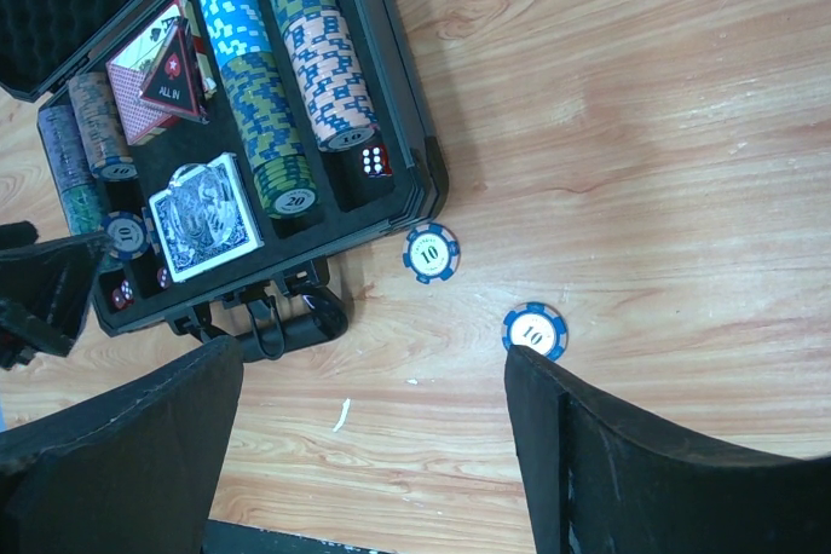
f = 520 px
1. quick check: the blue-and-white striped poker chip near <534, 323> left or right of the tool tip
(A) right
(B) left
A
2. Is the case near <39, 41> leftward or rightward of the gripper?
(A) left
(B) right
A
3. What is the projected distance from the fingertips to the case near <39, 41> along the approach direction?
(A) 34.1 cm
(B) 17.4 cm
A
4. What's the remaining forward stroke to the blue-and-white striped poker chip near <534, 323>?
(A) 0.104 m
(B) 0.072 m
A
